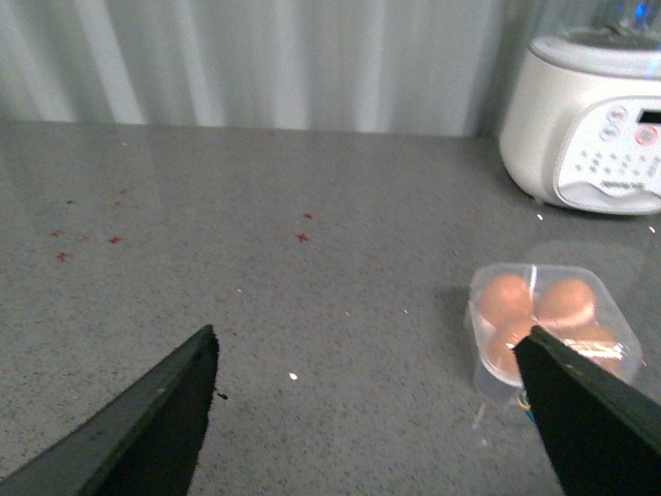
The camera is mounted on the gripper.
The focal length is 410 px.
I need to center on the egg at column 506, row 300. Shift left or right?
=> right
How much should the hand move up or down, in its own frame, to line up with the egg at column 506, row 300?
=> down 4.5 inches
